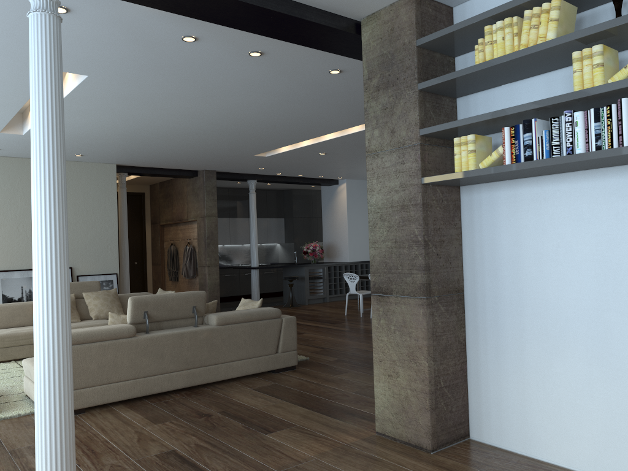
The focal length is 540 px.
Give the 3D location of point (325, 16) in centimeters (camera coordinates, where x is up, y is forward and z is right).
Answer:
(153, 379, 8)

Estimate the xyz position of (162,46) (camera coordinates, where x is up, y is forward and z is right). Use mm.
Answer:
(1510, 4354, -1215)

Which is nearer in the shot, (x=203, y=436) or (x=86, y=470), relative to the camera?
(x=86, y=470)

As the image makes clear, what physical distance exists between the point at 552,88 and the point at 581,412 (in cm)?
190

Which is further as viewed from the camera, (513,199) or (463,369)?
(463,369)

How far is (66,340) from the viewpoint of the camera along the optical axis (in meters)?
2.79

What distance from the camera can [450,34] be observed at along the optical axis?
11.1ft

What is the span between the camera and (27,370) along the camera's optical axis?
502 cm

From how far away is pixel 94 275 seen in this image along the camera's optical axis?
9.68 meters

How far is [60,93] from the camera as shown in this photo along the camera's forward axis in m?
2.82

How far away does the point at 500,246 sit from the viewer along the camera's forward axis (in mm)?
3537

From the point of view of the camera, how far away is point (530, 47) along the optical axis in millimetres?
2925

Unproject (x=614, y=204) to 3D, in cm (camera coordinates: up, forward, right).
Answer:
(17, 298, 165)

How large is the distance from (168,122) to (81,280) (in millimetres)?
4093

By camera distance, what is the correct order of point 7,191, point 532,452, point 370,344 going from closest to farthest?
point 532,452, point 370,344, point 7,191

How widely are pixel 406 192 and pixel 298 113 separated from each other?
340 cm

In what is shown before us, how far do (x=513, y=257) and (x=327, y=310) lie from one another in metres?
8.22

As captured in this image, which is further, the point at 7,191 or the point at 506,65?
the point at 7,191

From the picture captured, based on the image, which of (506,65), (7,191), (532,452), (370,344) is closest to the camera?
(506,65)

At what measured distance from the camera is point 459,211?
3761 mm

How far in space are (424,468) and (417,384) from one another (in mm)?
524

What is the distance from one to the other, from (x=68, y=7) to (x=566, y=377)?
3.91 meters

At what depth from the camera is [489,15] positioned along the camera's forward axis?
3.12m
